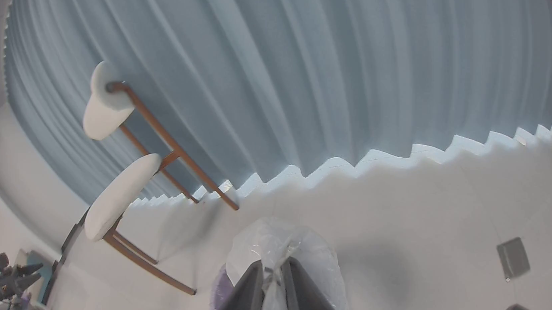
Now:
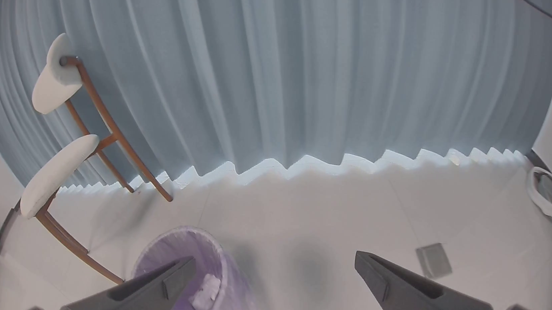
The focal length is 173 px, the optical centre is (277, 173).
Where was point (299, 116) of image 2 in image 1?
[362, 110]
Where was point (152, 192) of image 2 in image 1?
[217, 202]
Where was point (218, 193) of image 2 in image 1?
[285, 199]
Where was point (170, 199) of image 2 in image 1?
[236, 208]
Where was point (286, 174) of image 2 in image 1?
[353, 172]
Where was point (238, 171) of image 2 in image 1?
[304, 174]
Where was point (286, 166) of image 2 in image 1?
[354, 164]
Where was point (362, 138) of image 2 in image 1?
[430, 126]
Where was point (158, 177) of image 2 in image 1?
[221, 186]
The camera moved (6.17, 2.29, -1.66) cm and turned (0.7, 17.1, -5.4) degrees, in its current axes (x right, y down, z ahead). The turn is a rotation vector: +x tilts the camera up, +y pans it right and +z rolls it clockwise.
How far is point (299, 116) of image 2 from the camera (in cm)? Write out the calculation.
In image 1: (362, 110)
Lens distortion: too large to triangulate
Depth by eye: about 64.8 cm
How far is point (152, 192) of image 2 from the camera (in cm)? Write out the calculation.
In image 1: (217, 202)
Lens distortion: too large to triangulate
Depth by eye: about 80.2 cm
